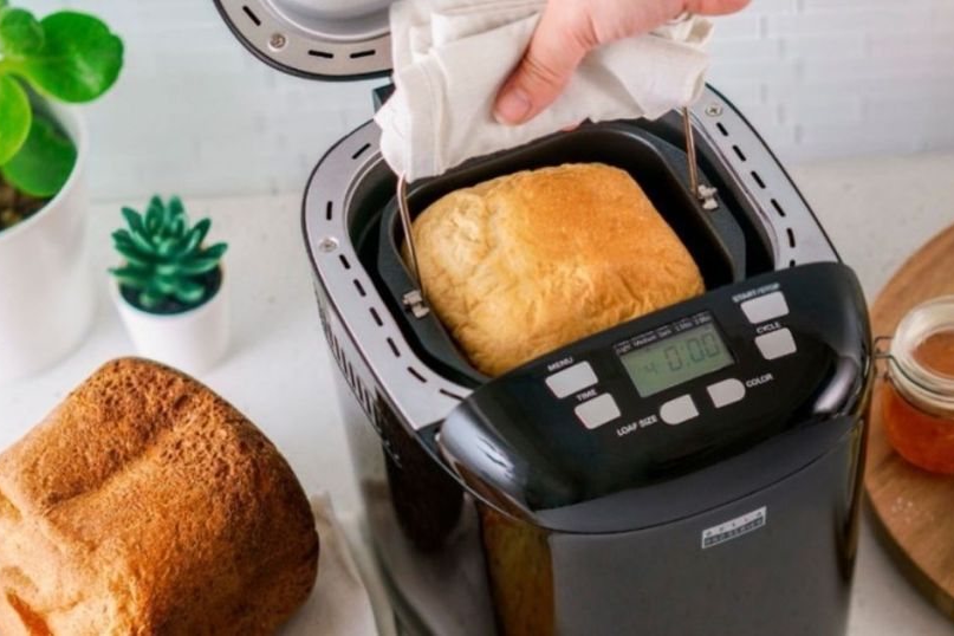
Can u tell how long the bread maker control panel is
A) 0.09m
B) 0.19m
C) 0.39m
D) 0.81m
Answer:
B)
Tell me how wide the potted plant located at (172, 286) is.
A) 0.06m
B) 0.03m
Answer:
A)
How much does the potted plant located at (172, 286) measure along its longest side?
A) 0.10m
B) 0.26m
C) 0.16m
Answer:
A)
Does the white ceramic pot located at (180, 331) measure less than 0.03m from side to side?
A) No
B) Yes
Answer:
A)
